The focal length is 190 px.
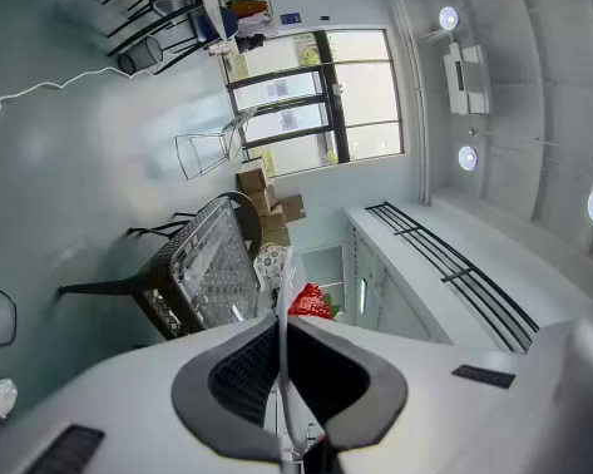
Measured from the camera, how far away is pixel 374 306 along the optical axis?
13.681 ft

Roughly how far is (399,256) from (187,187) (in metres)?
2.918

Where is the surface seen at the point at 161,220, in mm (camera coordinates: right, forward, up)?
(-914, 1096, 106)

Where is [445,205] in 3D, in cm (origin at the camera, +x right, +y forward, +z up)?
(337.0, 368.1, 66.7)

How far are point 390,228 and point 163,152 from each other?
12.678 feet

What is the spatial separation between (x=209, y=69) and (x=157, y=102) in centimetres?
214.8

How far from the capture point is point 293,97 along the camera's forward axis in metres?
3.448

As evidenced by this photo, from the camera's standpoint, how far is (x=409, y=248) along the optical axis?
9.989 ft

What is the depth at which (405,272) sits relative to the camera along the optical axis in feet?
7.993

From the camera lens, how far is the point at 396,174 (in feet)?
13.903

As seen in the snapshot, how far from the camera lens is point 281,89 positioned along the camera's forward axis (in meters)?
3.350

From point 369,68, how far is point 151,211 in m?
4.892

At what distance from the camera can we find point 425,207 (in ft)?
13.628

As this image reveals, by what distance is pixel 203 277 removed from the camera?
0.489 meters

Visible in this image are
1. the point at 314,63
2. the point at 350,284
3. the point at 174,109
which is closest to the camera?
the point at 174,109

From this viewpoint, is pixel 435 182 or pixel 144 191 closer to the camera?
pixel 144 191

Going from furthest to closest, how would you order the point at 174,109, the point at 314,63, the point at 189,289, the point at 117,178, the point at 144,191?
the point at 314,63
the point at 174,109
the point at 144,191
the point at 117,178
the point at 189,289

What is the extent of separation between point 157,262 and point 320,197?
415.4 centimetres

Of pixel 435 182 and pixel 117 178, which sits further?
pixel 435 182

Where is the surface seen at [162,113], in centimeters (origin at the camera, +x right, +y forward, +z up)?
(-109.6, 115.3, 101.8)

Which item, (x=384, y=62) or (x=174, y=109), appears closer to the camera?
(x=174, y=109)

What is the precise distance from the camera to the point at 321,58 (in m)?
3.021

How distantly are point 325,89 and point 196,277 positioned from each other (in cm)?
447.5
